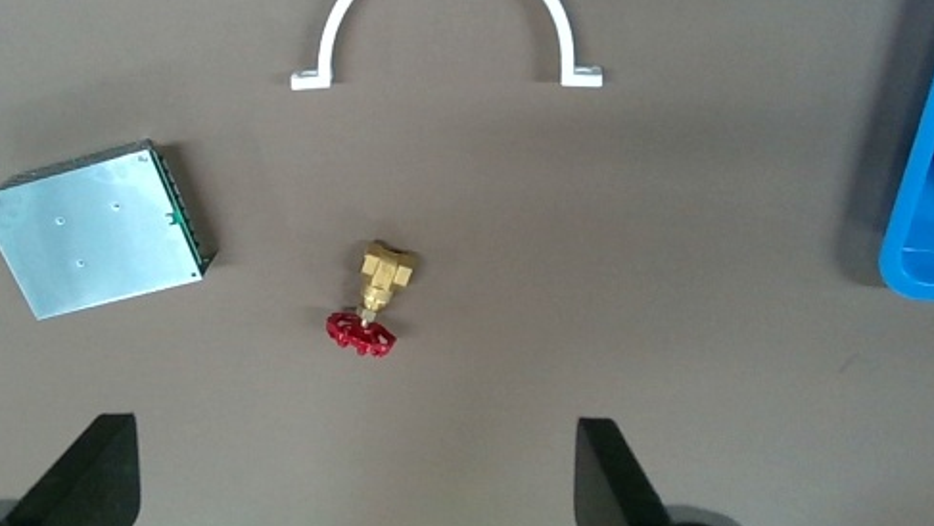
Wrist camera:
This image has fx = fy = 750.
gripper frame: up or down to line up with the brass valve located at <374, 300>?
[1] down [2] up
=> 1
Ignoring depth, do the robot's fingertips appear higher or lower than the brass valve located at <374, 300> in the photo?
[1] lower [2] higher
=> 1
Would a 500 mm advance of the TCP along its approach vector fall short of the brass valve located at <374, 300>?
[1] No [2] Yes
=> 1
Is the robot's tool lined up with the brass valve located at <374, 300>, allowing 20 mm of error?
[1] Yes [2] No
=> 2
